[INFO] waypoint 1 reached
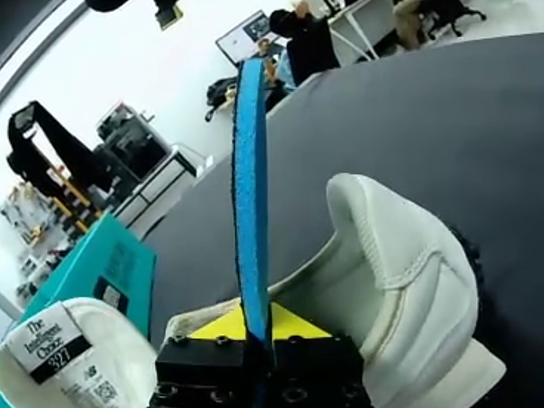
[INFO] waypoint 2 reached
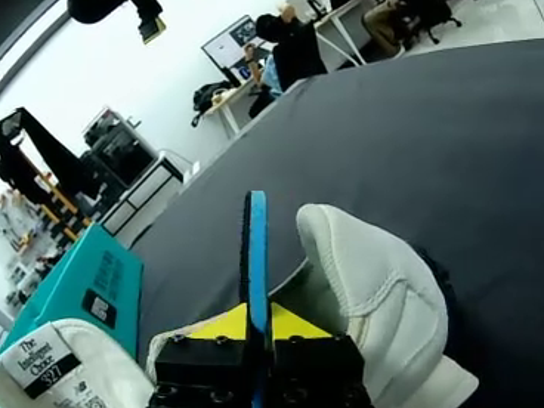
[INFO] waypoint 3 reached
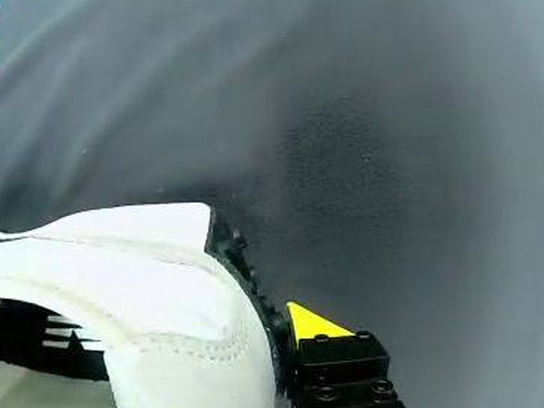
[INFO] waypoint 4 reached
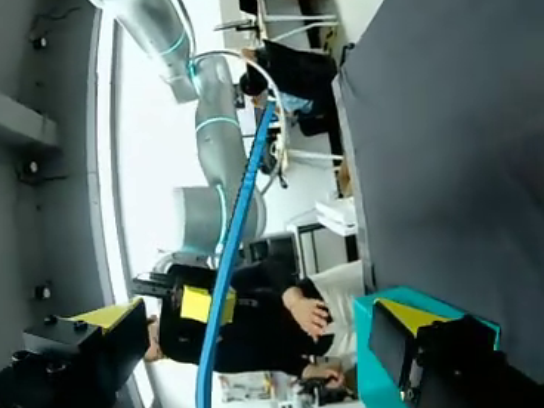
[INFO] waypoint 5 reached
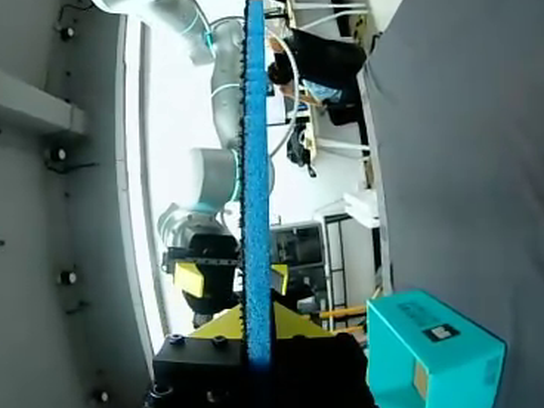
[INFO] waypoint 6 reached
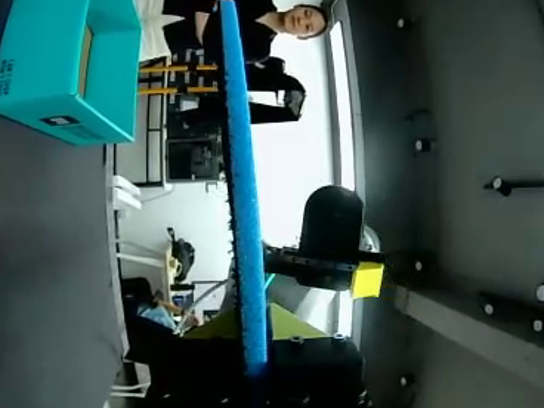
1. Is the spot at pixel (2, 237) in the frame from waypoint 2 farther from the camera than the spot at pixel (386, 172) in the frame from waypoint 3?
Yes.
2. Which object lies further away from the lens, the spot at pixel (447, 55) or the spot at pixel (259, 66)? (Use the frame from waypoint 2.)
The spot at pixel (259, 66).
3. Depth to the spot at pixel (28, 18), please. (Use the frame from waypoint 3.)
19 cm.
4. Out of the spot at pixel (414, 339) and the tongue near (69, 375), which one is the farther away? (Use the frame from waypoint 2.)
The tongue near (69, 375).
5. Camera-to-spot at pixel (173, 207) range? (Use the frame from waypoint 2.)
79 cm.
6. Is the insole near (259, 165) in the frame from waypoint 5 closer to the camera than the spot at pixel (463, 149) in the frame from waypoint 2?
Yes.
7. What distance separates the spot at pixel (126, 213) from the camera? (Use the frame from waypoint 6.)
286 cm.
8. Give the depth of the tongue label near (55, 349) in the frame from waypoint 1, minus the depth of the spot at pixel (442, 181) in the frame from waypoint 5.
-44 cm.
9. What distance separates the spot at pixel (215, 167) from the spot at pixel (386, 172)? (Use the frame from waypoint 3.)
10 cm.
